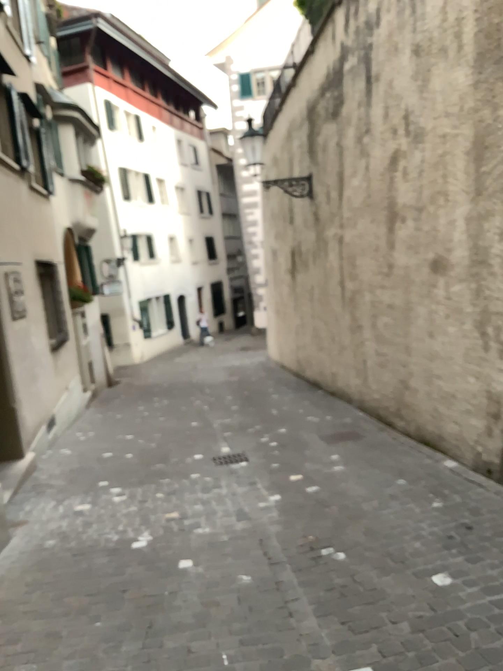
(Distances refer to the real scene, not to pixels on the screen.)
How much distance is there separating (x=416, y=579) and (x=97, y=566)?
1.93m

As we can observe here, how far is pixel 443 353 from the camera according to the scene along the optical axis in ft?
15.3

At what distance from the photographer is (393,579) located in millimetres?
2988

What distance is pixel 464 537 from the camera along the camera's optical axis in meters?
3.35

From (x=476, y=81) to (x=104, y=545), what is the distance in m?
4.13

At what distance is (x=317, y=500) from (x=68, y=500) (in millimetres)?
2197

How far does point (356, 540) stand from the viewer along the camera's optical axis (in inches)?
139

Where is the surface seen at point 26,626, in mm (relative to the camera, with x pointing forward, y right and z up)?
(2891, -1151, -1489)

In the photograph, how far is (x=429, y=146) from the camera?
4527mm

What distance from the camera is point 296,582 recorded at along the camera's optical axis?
123 inches

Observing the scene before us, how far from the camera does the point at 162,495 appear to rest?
4.94m

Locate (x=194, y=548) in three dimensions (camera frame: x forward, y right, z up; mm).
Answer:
(3734, -385, -1407)

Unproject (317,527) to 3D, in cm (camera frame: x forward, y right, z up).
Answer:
(385, 44, -131)

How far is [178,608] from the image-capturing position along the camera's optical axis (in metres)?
2.96

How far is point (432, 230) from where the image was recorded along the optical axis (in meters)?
4.61

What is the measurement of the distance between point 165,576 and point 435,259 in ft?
10.2
